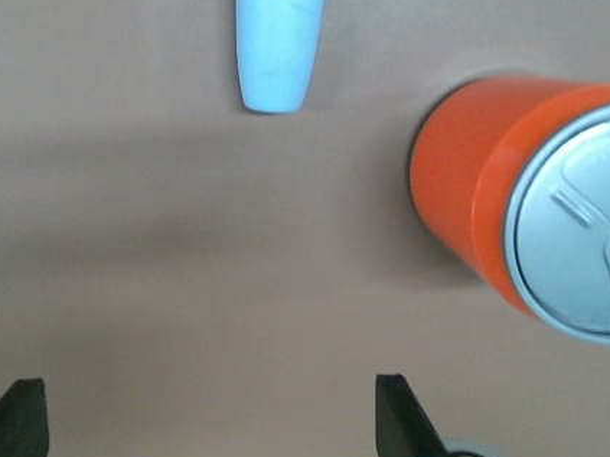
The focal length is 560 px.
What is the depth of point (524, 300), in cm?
37.4
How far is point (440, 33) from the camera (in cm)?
53.0
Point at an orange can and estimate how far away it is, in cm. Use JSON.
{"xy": [560, 186], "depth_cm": 35.5}
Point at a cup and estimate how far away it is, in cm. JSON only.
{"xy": [279, 19], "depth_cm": 46.7}
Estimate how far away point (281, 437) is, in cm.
63.5
